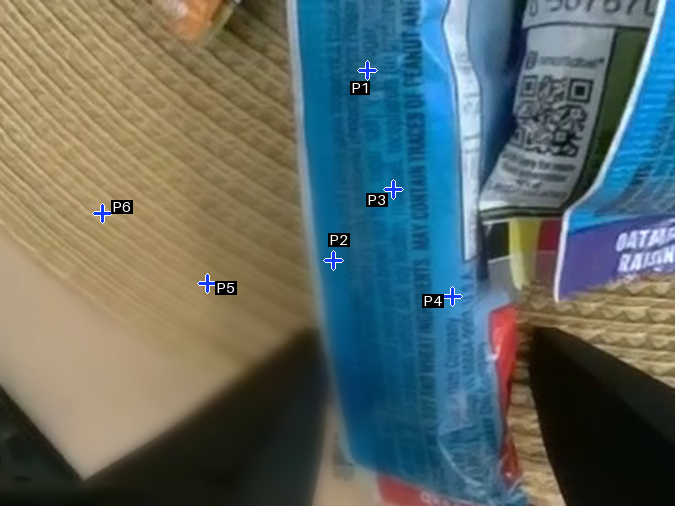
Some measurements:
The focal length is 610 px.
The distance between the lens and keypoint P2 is 89 mm.
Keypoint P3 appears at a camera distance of 81 mm.
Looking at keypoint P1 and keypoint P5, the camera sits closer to keypoint P1.
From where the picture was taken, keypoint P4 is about 84 mm away.
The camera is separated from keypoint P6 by 131 mm.
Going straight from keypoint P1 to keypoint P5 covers 68 mm.
